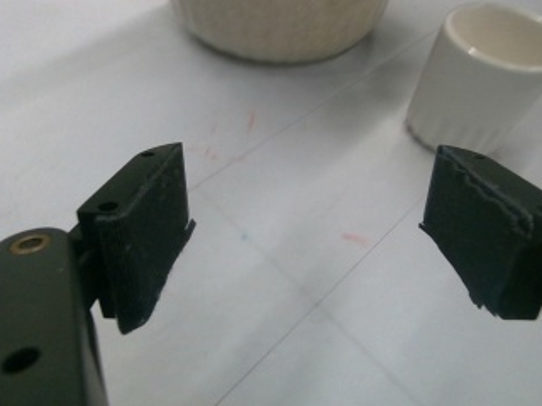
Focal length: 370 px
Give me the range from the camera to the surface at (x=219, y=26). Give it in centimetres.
24.2cm
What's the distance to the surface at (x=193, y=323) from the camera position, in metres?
0.164m
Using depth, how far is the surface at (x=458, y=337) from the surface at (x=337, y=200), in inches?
3.5in
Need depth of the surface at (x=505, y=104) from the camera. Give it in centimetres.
18.5cm
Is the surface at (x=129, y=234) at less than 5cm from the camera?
No
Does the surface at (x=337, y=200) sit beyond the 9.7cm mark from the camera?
Yes
